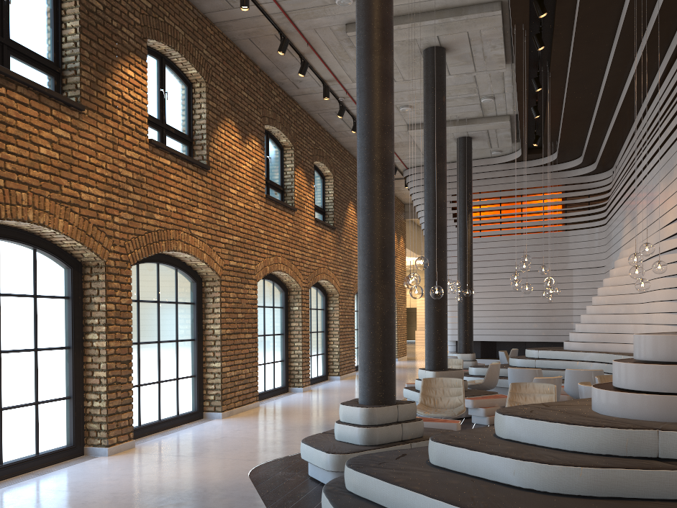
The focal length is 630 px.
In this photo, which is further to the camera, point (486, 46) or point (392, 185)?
point (486, 46)

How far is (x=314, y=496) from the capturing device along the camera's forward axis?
17.7ft

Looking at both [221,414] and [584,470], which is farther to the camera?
[221,414]

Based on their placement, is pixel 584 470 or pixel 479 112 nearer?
pixel 584 470

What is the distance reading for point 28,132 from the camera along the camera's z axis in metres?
6.32

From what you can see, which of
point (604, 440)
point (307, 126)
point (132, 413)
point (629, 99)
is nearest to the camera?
point (604, 440)

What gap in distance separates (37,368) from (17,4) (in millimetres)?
3704

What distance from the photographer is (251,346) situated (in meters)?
11.0

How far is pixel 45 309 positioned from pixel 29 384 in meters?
0.82

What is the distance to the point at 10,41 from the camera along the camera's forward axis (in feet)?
21.4

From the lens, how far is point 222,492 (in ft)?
18.0

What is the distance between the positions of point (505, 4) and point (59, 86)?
6.35 metres

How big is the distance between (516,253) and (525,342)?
272cm

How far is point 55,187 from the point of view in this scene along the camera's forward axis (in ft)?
21.6

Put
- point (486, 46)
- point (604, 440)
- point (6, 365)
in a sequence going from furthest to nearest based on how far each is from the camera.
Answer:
point (486, 46), point (6, 365), point (604, 440)

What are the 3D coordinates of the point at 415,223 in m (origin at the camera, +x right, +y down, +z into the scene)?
(3.67, -1.43, 30.67)

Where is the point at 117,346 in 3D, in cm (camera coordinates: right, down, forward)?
(-260, 108, 737)

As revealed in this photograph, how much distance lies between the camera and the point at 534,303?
1811 centimetres

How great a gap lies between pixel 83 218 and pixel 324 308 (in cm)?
971

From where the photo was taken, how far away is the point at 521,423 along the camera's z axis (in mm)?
4005

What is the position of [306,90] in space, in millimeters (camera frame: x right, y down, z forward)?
(-634, -3238, 13123)

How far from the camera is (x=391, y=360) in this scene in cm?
617

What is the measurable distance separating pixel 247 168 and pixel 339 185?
581 centimetres
